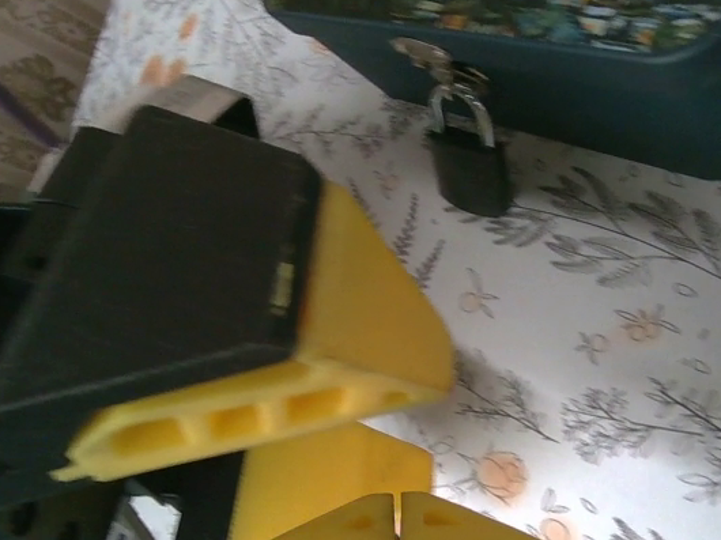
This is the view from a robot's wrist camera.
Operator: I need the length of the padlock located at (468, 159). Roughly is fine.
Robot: 51 mm
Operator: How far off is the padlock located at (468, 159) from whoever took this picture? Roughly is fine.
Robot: 187 mm
